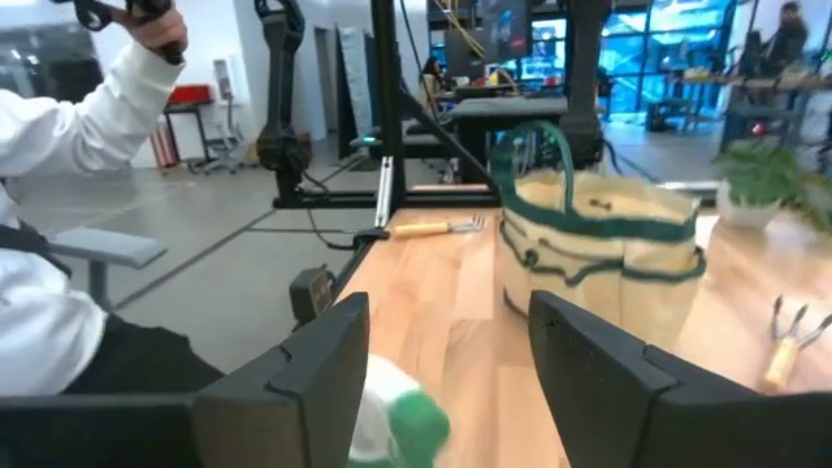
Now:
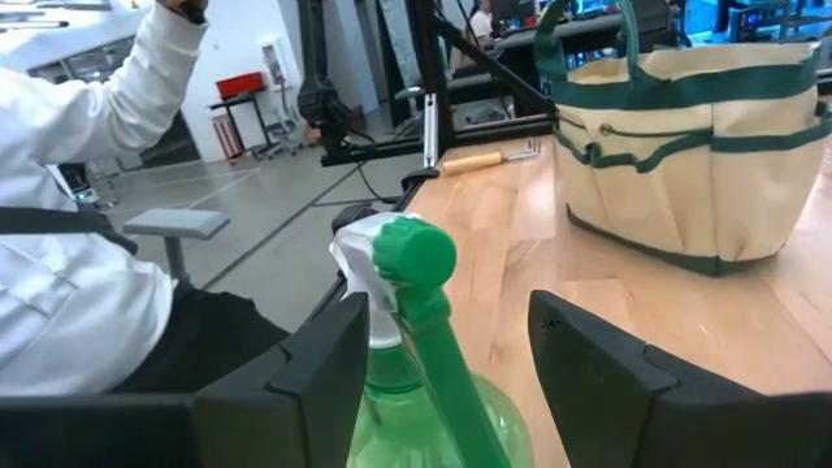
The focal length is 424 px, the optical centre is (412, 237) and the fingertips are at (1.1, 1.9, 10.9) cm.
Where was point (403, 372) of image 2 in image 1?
out of view
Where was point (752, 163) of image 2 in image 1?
[649, 290]
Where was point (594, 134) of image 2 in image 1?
[533, 243]
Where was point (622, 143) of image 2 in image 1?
[554, 257]
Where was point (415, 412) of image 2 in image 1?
out of view
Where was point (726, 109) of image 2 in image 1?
[633, 246]
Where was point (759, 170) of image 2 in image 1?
[654, 296]
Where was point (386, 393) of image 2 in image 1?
out of view
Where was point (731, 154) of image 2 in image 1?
[635, 281]
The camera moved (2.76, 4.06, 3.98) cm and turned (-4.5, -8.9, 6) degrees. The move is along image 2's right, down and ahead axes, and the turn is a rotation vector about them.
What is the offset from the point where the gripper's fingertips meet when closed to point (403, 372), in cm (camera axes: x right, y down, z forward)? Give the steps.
Same point in image 1: out of view, so can't triangulate
Estimated depth ~ 14.0 cm
Right of the camera = (x - centre x) * depth / focal length = (403 - 412) * 14.0 / 424 = -0.3 cm
Down from the camera = (y - centre y) * depth / focal length = (372 - 237) * 14.0 / 424 = 4.5 cm
Offset = (right, down, depth) - fingertips = (-0.3, 4.5, 14.0) - (1.1, 1.9, 10.9) = (-1.4, 2.6, 3.1) cm
Between the fingers? no
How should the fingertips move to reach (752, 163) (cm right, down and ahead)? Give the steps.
Same point in image 1: (649, 290)
Lens distortion: small
With the camera's turn undone = (649, 290) rotated by (4.5, 8.9, -6) degrees = (746, 229)
Parallax in y = 229 - 163 = 66 px
Pixels from centre = 229 - 237 = -8 px
Depth = (focal length * move down - pixels from centre * move ahead) / parallax = (424 * 4.06 - (-8) * 3.98) / 66 = (1721.44 - (-31.84)) / 66 = 1753.28 / 66 = 26.6 cm
Right of the camera ~ 21.6 cm
Down from the camera ~ -4.7 cm
Offset = (right, down, depth) - fingertips = (21.6, -4.7, 26.6) - (1.1, 1.9, 10.9) = (20.5, -6.6, 15.7) cm
Between the fingers? no
